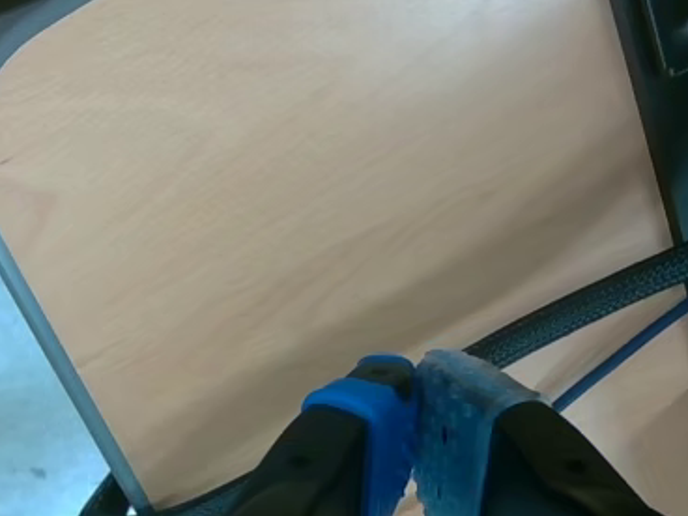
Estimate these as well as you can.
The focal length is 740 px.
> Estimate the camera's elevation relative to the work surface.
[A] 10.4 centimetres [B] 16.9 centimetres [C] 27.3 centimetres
[C] 27.3 centimetres
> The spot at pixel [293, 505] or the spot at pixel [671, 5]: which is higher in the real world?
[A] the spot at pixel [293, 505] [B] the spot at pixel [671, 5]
[A] the spot at pixel [293, 505]
